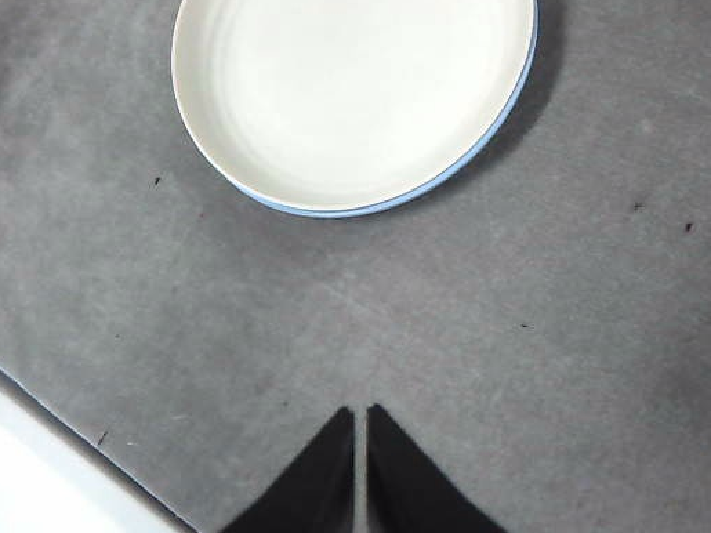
The camera is separated from the surface at (587, 47) by 32.9 cm.
The range from the camera to the surface at (356, 332) is 32.8 cm.
The surface at (101, 257) is farther from the camera than the surface at (474, 327) by 8.3 cm.
